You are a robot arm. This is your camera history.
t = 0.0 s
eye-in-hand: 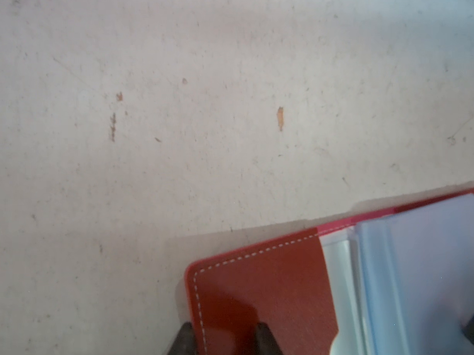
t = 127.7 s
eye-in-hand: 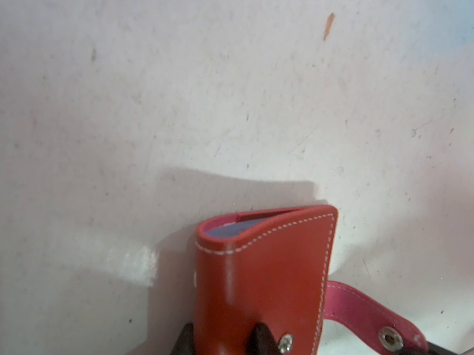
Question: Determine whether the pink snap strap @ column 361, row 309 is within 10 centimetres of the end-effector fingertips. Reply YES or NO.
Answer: YES

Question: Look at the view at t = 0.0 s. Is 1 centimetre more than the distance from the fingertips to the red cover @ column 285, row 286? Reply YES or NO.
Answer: NO

